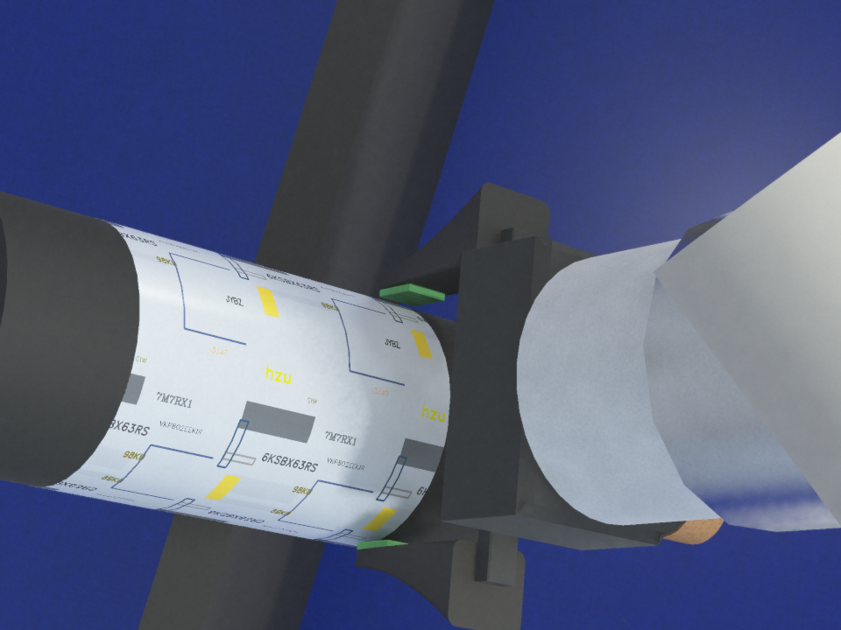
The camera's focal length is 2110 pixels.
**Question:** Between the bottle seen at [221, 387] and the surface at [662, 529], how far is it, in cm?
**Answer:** 21.3 cm.

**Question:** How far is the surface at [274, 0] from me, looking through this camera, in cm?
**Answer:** 179.0 cm.

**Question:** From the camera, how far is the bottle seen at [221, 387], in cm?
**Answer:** 57.2 cm.

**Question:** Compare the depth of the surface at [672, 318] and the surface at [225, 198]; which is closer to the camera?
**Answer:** The surface at [672, 318].

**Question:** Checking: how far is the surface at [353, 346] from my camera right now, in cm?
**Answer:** 60.6 cm.

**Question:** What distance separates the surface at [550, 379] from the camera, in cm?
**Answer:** 54.1 cm.

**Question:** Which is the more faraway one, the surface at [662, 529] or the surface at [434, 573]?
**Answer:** The surface at [662, 529].

